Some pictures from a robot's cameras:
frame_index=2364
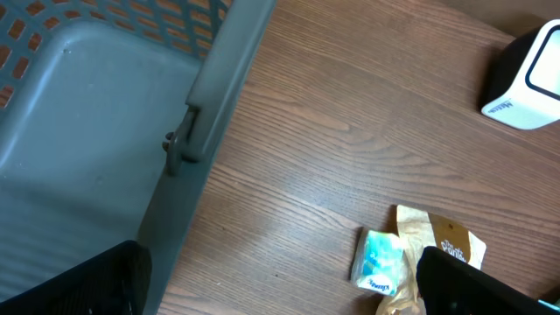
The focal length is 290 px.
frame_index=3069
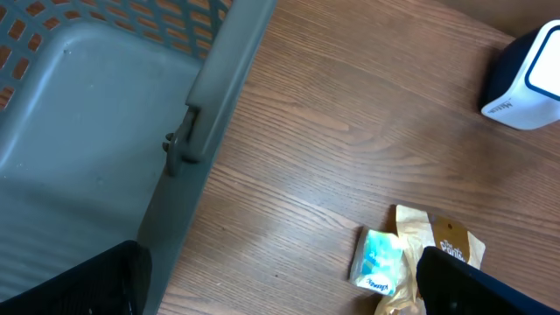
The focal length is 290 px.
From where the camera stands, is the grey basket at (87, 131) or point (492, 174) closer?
The grey basket at (87, 131)
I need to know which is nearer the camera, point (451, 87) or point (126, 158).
Point (126, 158)
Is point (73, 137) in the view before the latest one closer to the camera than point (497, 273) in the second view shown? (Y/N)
Y
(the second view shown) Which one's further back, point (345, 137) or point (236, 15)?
Point (345, 137)
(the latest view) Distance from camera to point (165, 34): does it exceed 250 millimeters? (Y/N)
Y
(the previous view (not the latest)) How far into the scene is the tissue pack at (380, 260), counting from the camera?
Approximately 351 millimeters
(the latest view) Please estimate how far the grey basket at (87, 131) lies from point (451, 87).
Approximately 522 millimeters
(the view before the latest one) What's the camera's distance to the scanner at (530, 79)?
Approximately 373 millimeters
